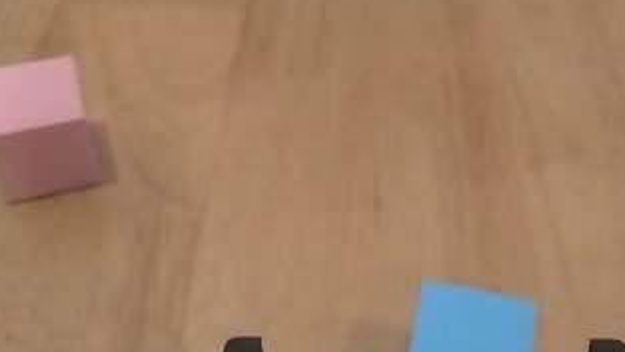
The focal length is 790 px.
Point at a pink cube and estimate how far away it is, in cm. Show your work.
Location: (28, 107)
Edge pixels: (18, 64), (50, 192)
Apparent span = √((50 - 18)² + (192 - 64)²) = 132 px
True span ≈ 4.1 cm
Distance from the camera = focal length · true span / apparent span = 790 · 4.1 / 132 = 24.5 cm
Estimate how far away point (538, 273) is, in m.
0.244
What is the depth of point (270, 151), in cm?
27.2
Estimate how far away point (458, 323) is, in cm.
19.5
